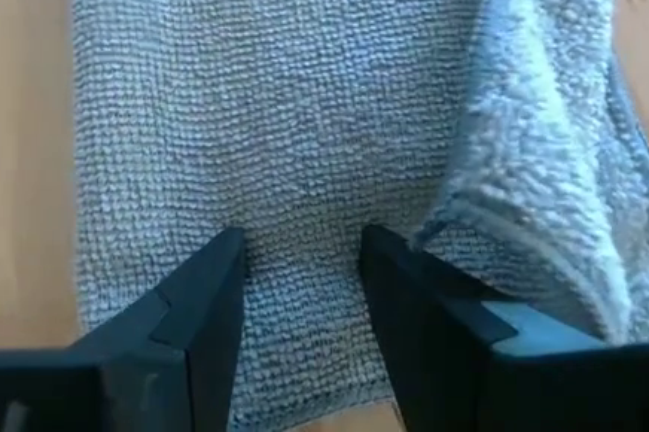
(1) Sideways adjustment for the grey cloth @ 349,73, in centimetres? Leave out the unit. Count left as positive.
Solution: -1.0
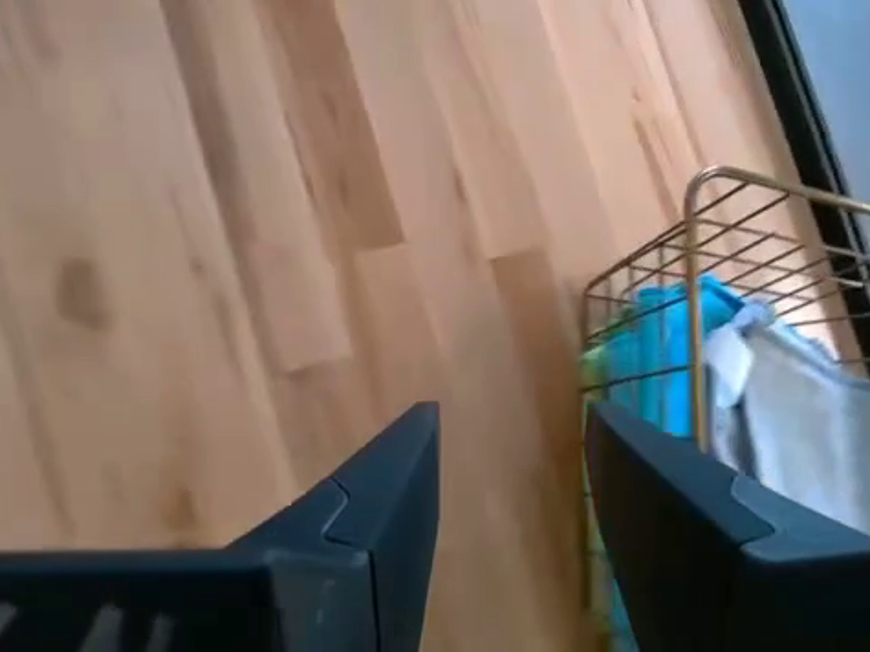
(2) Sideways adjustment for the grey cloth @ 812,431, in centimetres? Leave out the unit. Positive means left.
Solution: -18.5
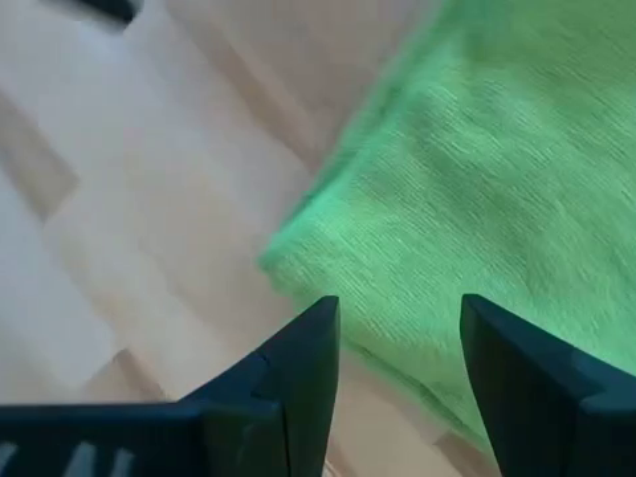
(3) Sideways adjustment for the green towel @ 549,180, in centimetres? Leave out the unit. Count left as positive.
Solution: -5.9
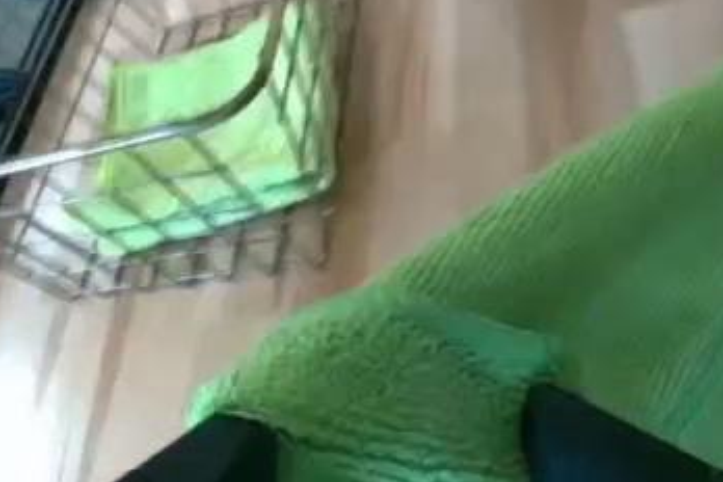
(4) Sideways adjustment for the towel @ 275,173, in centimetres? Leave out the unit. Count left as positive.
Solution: +5.1
